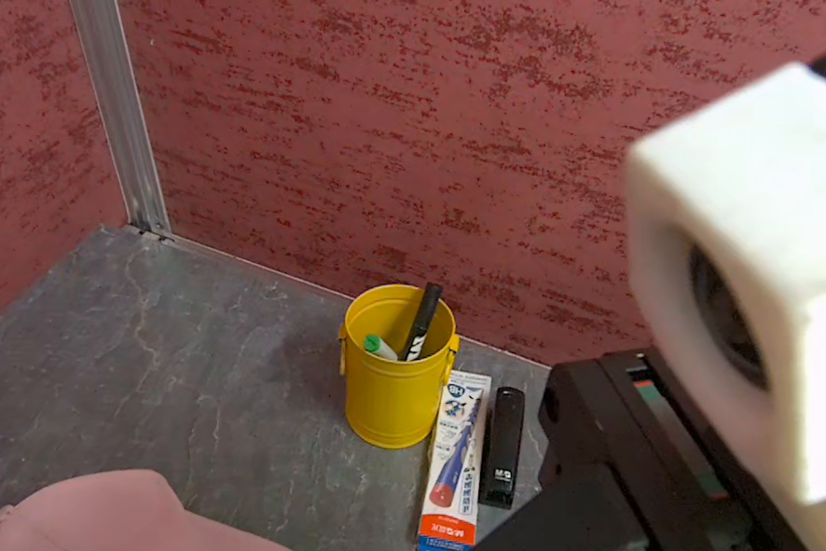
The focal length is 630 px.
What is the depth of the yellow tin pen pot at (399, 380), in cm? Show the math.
True span ≈ 14.1 cm
Edge pixels: (366, 439), (417, 287)
Span in pixels = √((417 − 366)² + (439 − 287)²) = 160 px
Depth = focal length × true span ÷ span in pixels = 630 × 14.1 ÷ 160 = 55.5 cm
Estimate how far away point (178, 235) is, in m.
0.841
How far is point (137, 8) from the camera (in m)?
0.647
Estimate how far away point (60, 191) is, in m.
0.691
